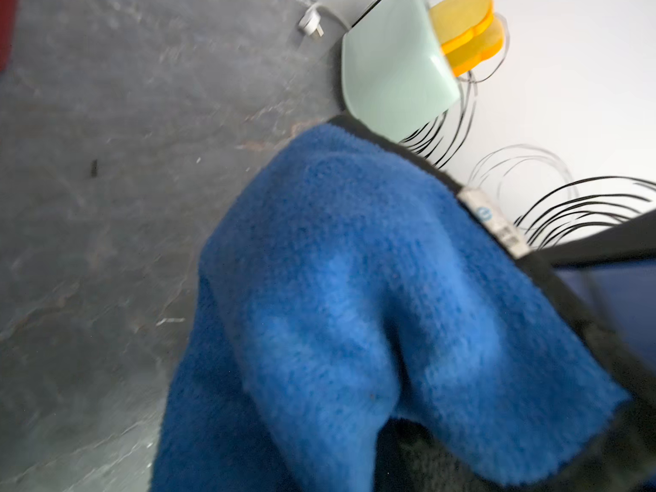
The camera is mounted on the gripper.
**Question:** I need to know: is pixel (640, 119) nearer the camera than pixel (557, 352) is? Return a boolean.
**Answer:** False

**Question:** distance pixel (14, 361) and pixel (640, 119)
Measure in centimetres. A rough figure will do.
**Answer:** ~76 cm

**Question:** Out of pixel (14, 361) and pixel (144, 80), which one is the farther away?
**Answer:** Pixel (144, 80) is the more distant one.

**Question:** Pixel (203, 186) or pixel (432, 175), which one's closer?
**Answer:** Pretty sure it's pixel (432, 175).

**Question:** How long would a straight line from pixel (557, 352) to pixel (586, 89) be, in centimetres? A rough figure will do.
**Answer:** approx 64 cm

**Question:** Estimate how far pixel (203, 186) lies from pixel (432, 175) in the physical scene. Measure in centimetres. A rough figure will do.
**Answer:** 21 cm

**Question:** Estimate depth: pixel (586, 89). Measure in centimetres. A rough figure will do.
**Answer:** Depth: 46 cm.

